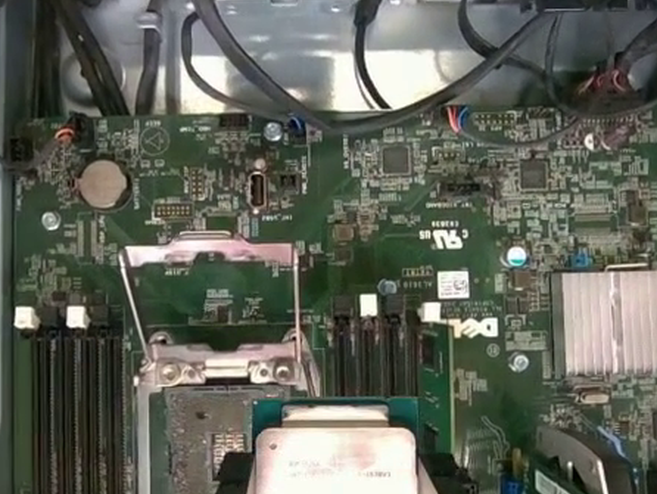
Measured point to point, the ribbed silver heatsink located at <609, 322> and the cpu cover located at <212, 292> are 6.3 in apart.
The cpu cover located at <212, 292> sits 9.5 in from the camera.
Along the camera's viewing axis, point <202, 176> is 9.6 in out.
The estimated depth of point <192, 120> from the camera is 9.7 in.
